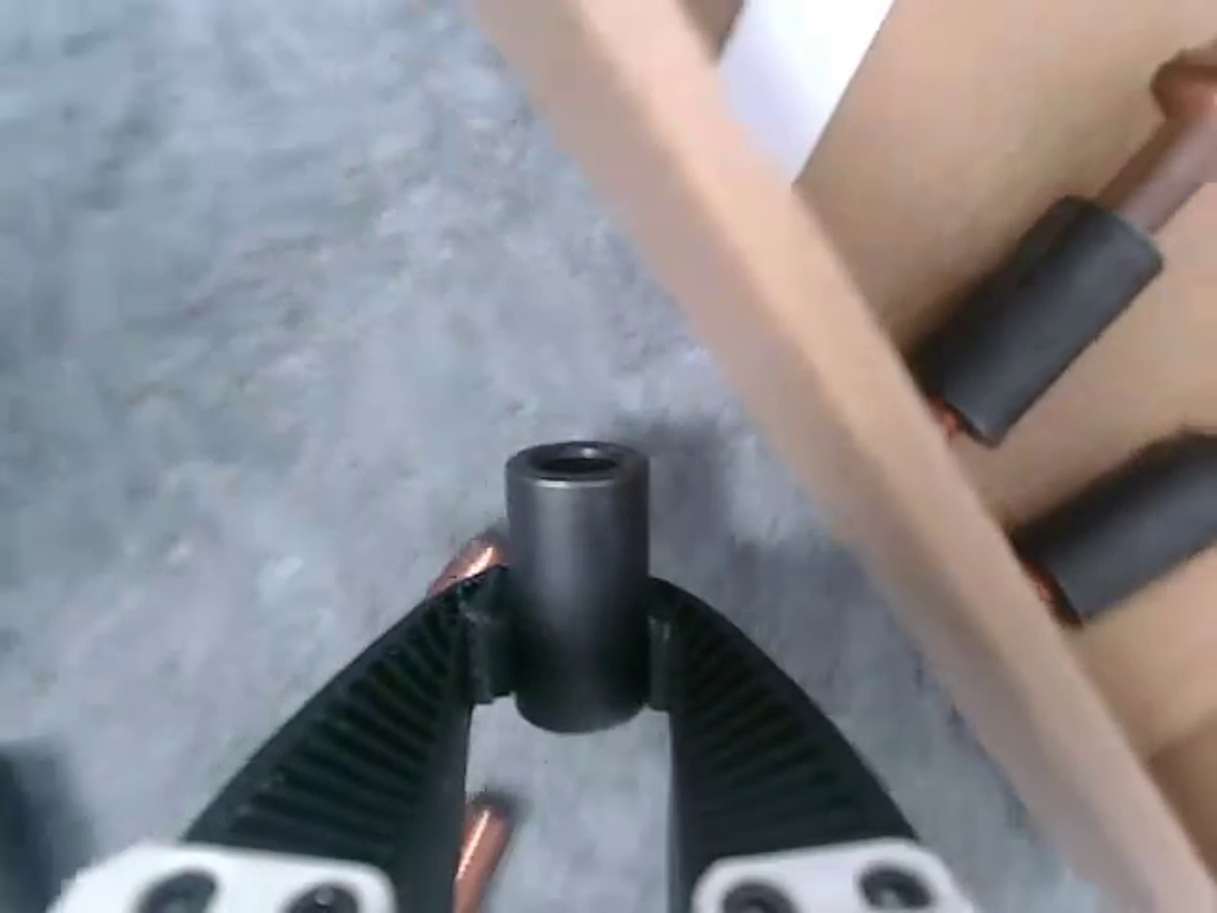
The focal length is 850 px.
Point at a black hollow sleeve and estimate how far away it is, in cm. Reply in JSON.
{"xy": [577, 495], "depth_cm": 10.2}
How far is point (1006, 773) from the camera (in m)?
0.162
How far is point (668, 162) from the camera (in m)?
0.063
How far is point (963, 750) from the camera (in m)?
0.165
